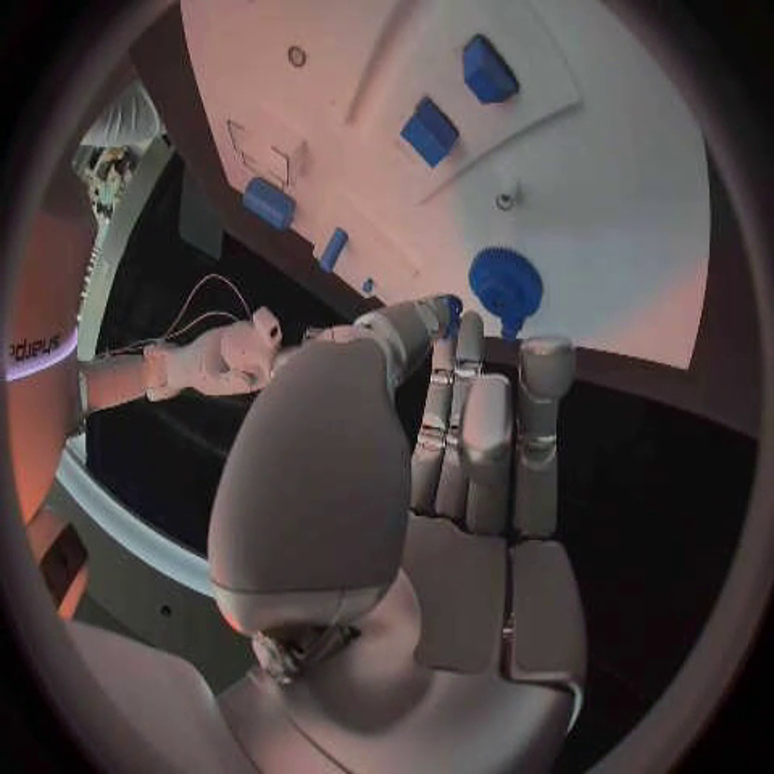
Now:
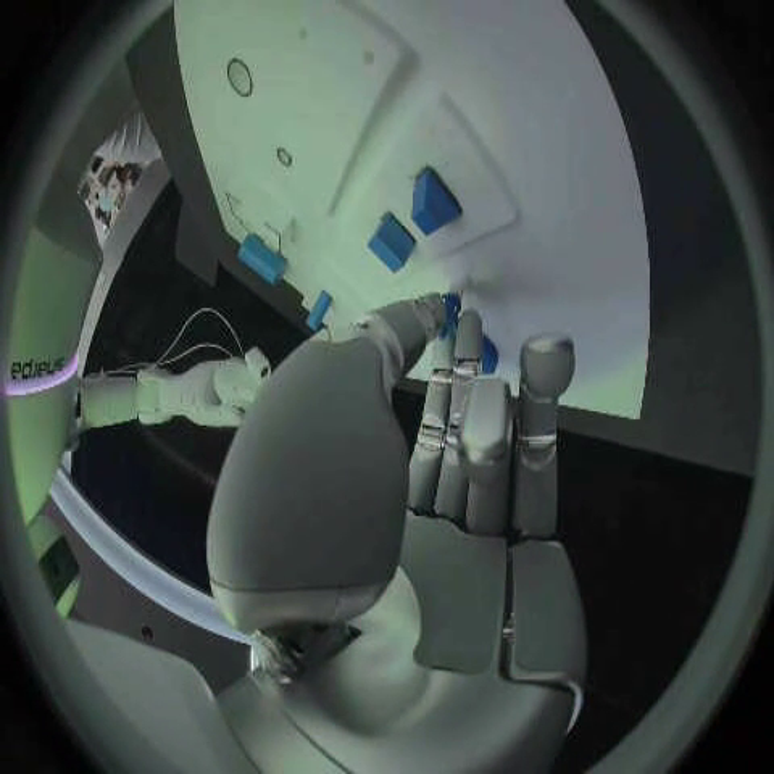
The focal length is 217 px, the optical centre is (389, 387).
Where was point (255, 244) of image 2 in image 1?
[261, 187]
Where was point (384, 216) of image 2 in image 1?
[419, 103]
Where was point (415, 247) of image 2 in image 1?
[457, 140]
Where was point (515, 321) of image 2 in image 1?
[568, 240]
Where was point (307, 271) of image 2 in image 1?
[319, 209]
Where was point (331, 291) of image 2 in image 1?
[346, 226]
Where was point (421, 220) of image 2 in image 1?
[475, 82]
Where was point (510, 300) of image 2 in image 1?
[565, 211]
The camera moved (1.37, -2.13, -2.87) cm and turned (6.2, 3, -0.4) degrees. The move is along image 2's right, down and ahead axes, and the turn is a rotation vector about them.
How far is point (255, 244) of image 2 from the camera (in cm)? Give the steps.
Match in image 1: (261, 187)
Lens distortion: too large to triangulate
Estimated depth ≈ 21.7 cm
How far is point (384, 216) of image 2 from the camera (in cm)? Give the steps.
Match in image 1: (419, 103)
Lens distortion: too large to triangulate
Estimated depth ≈ 11.0 cm
